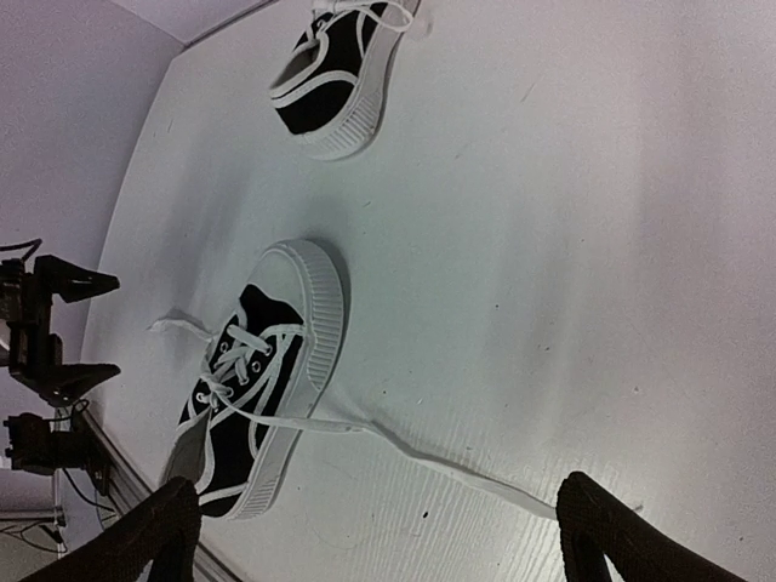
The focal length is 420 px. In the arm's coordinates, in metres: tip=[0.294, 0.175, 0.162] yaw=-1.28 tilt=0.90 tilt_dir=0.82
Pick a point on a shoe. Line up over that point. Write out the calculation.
Shoe: pixel (327, 96)
Going straight down, the gripper lands at: (529, 443)
Offset right in the image ≈ -0.106 m
Offset up in the image ≈ 0.248 m
Image right, in the arm's axes = (cos(yaw), sin(yaw)) = (cos(-1.28), sin(-1.28)) = (0.287, -0.958)
Image up, in the arm's axes = (-sin(yaw), cos(yaw)) = (0.958, 0.287)
Move = offset right * image right + offset up * image up = -0.106 * (0.287, -0.958) + 0.248 * (0.958, 0.287) = (0.207, 0.173) m
New position = tip + move = (0.294, 0.175) + (0.207, 0.173) = (0.501, 0.348) m
Distance to move = sqrt(0.207^2 + 0.173^2) = 0.270 m
Already lined up (within 0.02 m)? 0.270 >= 0.02, so no
